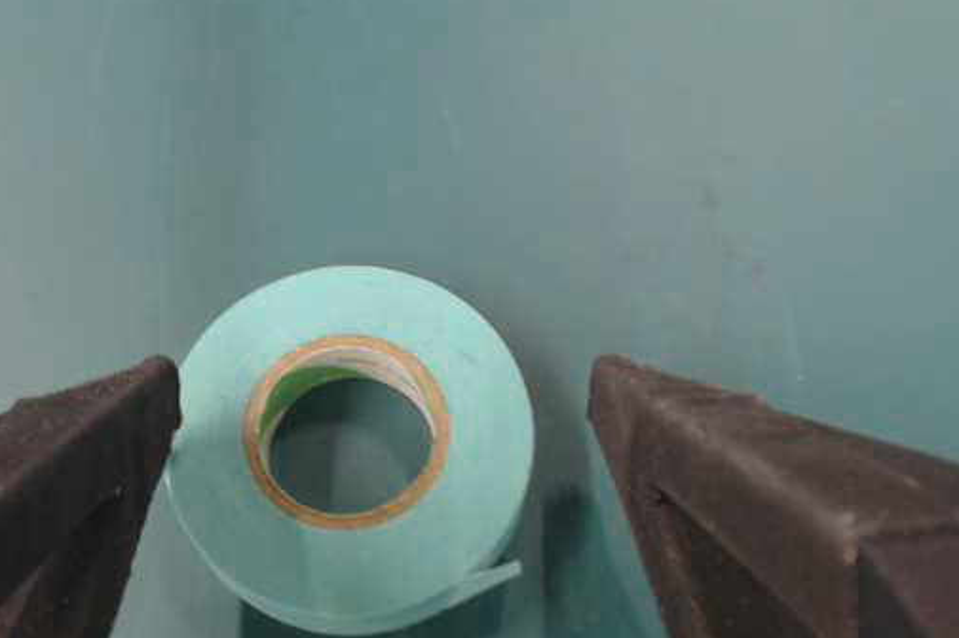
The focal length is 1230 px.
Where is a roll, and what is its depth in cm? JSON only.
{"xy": [376, 570], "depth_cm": 16.7}
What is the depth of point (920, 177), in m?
0.198
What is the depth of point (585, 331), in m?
0.191
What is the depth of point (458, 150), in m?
0.208
